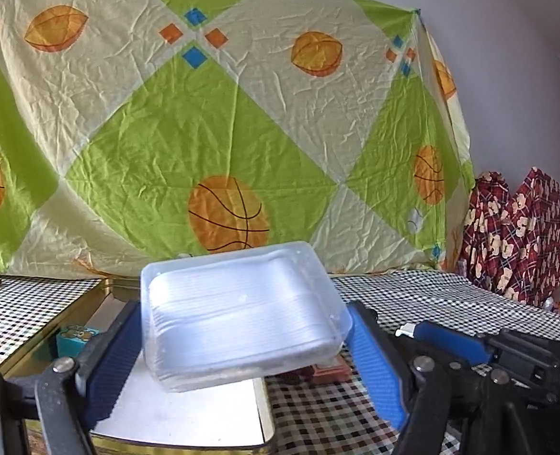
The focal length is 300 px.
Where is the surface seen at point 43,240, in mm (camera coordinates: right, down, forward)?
(-430, 24, 409)

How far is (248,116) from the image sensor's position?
0.523 metres

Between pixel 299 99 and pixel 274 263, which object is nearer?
pixel 274 263

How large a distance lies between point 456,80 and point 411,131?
34.3 cm

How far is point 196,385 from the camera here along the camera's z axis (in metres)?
0.090

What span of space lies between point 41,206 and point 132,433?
0.456 metres

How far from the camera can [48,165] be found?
1.307ft

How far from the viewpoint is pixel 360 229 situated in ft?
2.125

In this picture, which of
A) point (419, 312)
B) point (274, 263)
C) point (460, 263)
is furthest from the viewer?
point (460, 263)

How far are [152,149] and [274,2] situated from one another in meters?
0.436

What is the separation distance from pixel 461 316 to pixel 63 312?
1.918ft

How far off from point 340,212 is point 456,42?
0.819 metres

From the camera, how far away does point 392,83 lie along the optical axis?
65.7 centimetres

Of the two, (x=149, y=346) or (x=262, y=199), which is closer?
(x=149, y=346)

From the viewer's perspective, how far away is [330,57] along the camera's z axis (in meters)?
0.584

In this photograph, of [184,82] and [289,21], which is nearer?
[184,82]

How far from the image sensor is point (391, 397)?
7.1 centimetres

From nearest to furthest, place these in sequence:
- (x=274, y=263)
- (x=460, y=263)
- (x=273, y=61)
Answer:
(x=274, y=263) → (x=273, y=61) → (x=460, y=263)

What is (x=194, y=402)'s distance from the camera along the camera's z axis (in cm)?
20.3

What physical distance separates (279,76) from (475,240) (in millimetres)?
767

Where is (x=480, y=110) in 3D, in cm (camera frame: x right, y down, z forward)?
(73.6, -40.9, 81.3)

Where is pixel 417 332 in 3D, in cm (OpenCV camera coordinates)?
(9.6, 7.0, 17.6)

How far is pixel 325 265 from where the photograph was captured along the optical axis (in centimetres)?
62.7
